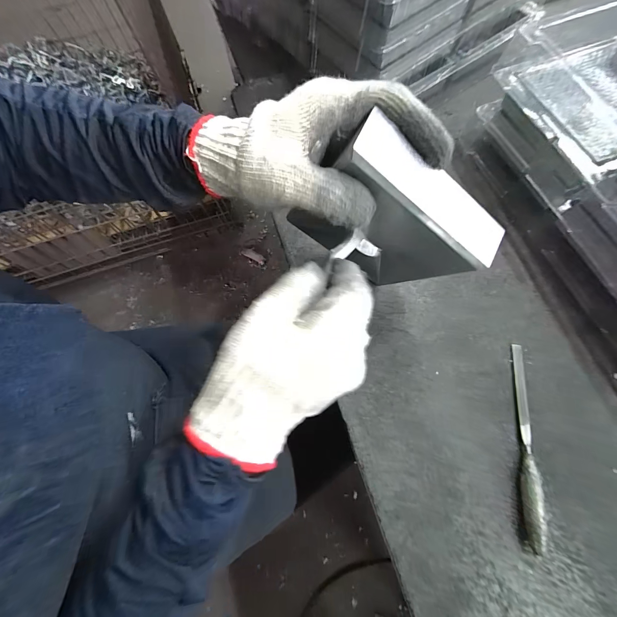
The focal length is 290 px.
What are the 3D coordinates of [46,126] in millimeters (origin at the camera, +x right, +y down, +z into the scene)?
(-206, -143, 227)

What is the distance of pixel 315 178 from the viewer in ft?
0.596

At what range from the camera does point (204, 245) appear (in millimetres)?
1195

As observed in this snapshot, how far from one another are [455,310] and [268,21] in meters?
0.480

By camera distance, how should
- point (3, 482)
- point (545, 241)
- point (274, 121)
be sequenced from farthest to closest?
point (545, 241), point (274, 121), point (3, 482)

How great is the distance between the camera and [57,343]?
20.6 centimetres

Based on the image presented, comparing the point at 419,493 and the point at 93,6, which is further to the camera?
the point at 93,6

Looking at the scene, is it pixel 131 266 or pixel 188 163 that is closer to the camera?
pixel 188 163

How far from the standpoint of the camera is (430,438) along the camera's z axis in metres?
0.278

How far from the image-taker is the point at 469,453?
27.4 centimetres

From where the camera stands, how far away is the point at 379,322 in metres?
0.315

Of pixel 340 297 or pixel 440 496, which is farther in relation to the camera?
pixel 440 496

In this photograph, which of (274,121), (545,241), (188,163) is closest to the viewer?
(274,121)

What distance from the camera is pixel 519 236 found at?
342mm

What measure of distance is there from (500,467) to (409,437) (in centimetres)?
8.6

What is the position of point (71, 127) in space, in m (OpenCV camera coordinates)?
(-0.187, -0.143, 0.228)

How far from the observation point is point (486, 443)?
10.87 inches

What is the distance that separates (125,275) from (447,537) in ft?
4.105

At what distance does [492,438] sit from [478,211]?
8.42 inches

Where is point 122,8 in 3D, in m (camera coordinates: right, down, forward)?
(-0.723, -1.168, 1.124)

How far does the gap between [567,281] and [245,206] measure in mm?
1107

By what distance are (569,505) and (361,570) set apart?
0.855 metres

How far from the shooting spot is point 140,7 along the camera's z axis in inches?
44.44
